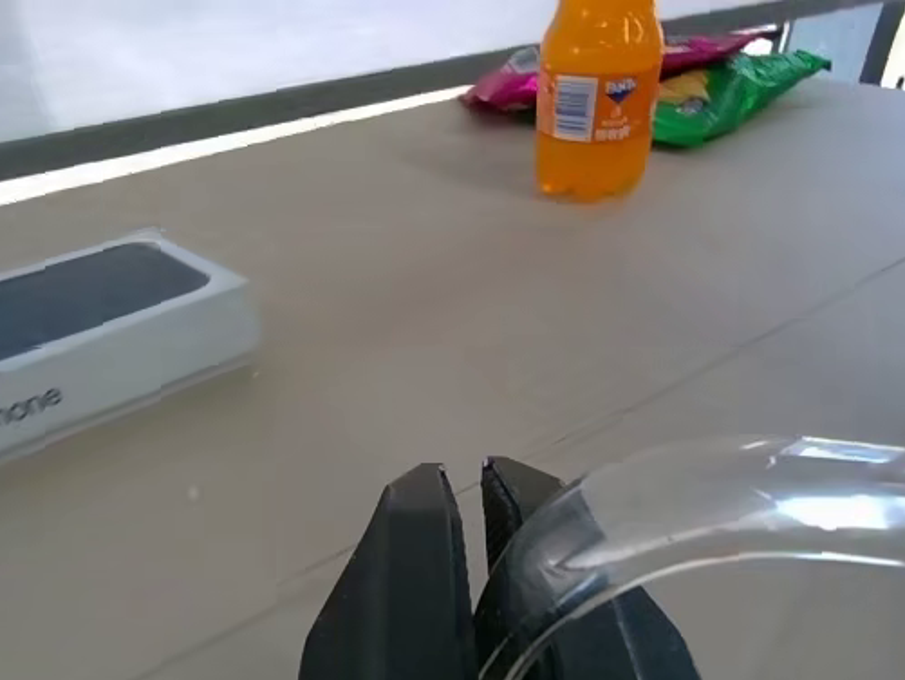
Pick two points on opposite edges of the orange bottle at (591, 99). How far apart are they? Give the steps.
Physical span ~ 6.1 cm
Endpoints: (539, 95), (654, 104)
Apparent span = sqrt((654 - 539)**2 + (104 - 95)**2) = 115 px
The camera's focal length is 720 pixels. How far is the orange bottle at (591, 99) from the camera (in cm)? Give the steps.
Distance = focal length * physical span / apparent span = 720 * 6.1 / 115 = 38.2 cm
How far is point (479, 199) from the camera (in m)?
0.421
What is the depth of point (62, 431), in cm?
24.3
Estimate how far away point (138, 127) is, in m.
0.630
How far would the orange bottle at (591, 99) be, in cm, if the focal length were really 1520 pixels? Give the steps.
Distance = focal length * physical span / apparent span = 1520 * 6.1 / 115 = 80.6 cm
